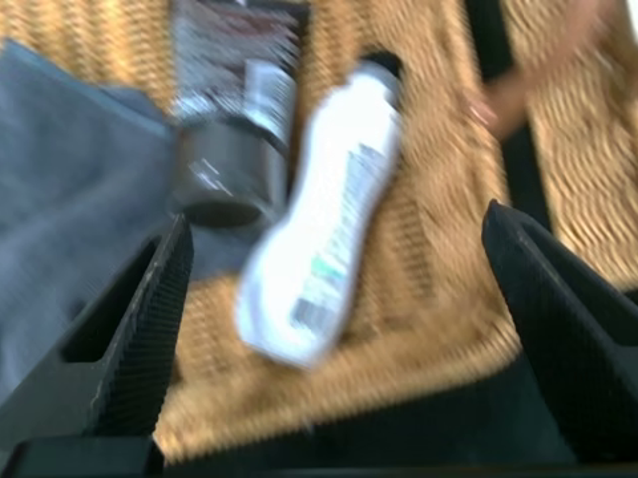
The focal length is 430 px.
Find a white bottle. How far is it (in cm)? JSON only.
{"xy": [301, 271], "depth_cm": 18.1}
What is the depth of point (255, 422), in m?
0.154
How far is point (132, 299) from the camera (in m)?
0.091
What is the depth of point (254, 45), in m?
0.184
